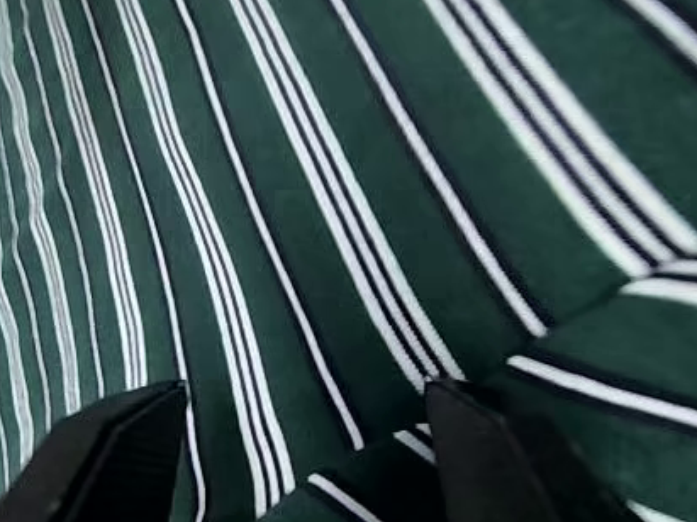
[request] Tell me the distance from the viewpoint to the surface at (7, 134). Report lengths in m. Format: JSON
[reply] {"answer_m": 0.226}
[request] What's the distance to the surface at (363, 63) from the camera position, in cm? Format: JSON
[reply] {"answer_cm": 12.6}
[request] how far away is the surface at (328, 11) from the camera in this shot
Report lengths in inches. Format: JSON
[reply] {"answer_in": 5.3}
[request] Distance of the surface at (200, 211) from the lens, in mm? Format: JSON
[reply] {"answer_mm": 146}
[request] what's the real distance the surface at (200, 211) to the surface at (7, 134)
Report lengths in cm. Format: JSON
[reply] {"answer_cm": 14.3}
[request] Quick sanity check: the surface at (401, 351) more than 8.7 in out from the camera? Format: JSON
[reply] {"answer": false}
